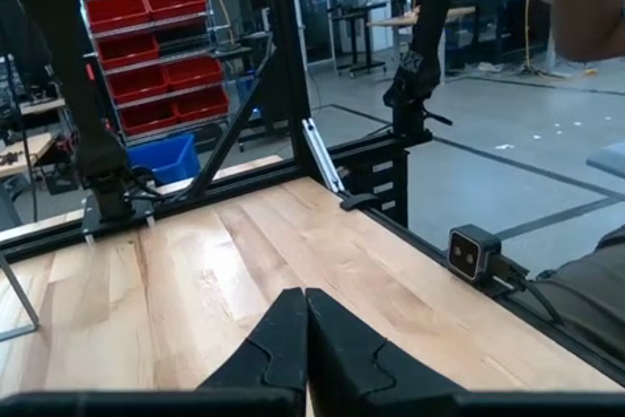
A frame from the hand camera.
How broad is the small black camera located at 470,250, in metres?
0.044 m
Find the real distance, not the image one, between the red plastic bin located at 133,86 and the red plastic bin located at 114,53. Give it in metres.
0.284 m
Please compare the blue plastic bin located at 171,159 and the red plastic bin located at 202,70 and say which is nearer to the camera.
The blue plastic bin
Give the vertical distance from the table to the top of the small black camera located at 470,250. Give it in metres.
0.056 m
